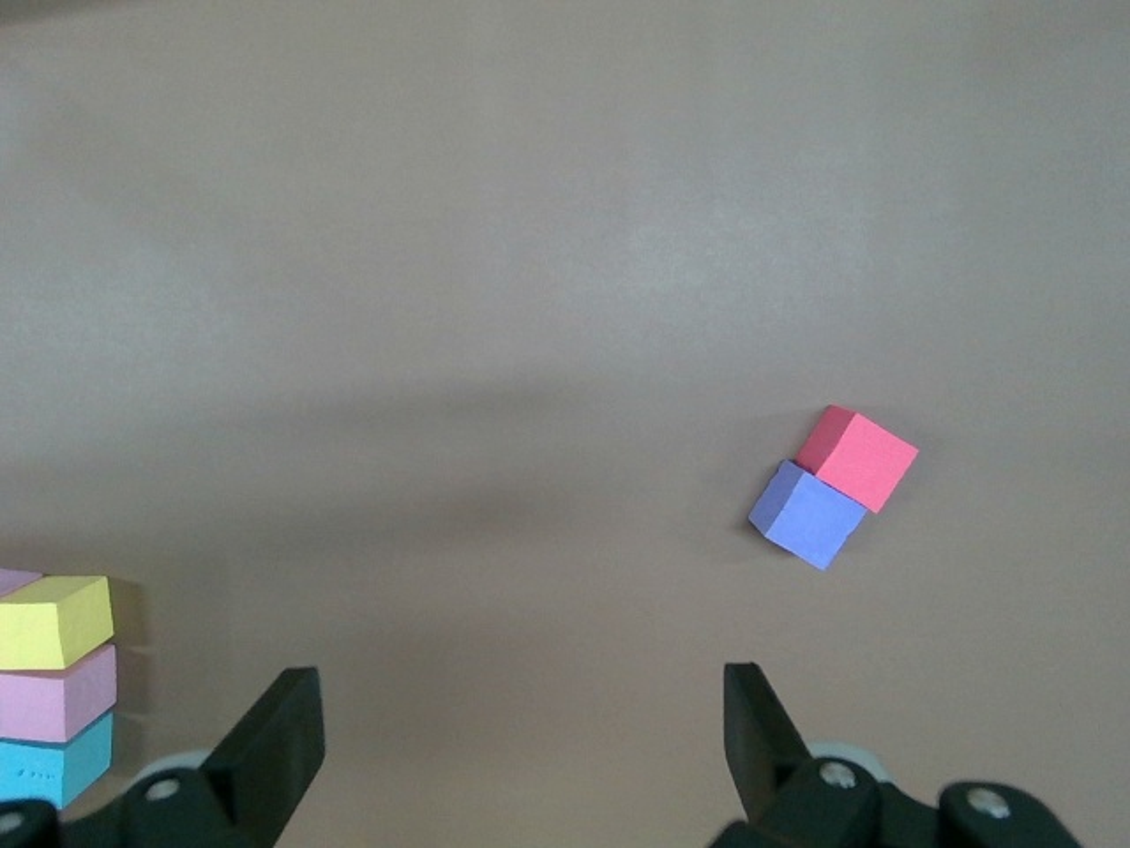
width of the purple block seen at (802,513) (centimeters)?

approximately 7.3 centimetres

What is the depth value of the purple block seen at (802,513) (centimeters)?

approximately 53.9 centimetres

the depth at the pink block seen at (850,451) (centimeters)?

approximately 53.4 centimetres

